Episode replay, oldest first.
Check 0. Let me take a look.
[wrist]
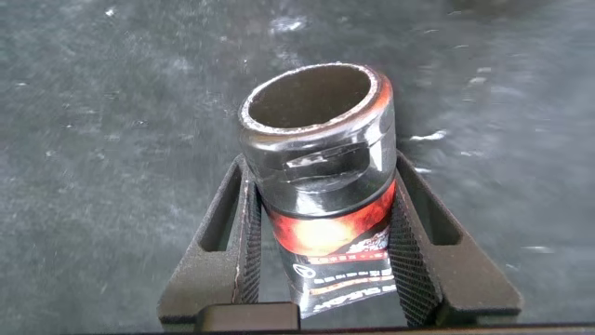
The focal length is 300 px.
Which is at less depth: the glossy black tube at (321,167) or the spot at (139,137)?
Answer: The glossy black tube at (321,167)
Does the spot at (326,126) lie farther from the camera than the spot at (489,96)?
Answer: No
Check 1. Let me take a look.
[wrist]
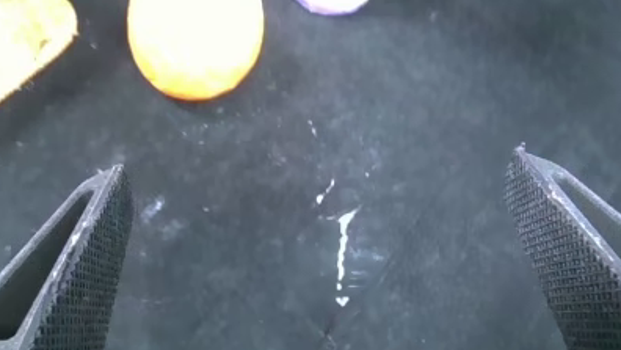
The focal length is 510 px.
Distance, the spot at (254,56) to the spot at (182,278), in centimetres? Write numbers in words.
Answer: Thirteen centimetres
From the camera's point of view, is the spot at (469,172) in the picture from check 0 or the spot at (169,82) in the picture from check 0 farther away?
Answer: The spot at (469,172) in the picture from check 0
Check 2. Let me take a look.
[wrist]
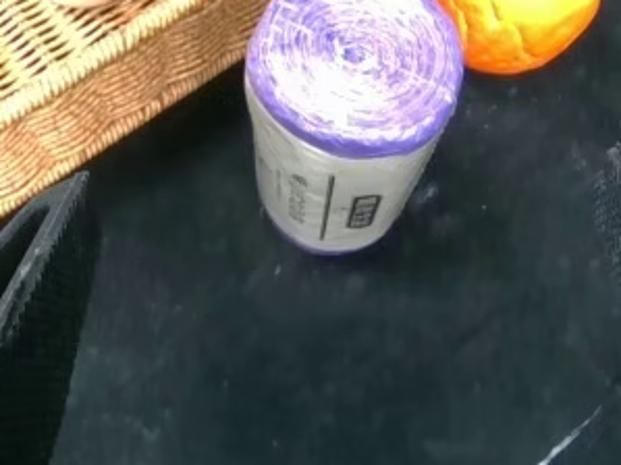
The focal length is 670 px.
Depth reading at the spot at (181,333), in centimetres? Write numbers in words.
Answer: Twenty-eight centimetres
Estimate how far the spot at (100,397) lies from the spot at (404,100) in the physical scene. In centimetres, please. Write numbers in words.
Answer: Seventeen centimetres
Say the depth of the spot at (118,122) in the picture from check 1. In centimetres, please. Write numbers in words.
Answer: Twenty-eight centimetres
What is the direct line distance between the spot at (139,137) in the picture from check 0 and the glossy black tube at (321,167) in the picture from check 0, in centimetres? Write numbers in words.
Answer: Eleven centimetres
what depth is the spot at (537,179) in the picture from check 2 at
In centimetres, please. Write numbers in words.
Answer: Thirty-one centimetres
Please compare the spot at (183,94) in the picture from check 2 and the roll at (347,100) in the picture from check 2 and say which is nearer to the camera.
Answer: The roll at (347,100) in the picture from check 2
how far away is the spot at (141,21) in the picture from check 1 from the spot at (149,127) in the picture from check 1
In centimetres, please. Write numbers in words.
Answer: Six centimetres
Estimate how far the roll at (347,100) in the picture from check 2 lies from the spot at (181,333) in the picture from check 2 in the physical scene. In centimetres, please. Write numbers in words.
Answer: Fourteen centimetres
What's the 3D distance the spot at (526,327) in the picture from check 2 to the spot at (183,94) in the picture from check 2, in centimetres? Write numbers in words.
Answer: Nineteen centimetres
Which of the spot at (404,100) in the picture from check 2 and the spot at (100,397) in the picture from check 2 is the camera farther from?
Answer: The spot at (100,397) in the picture from check 2
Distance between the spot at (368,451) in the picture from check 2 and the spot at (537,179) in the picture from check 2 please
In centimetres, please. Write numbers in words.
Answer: Fourteen centimetres
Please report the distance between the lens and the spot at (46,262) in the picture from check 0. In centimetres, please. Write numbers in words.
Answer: Seventeen centimetres
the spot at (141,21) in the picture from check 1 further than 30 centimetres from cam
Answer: No
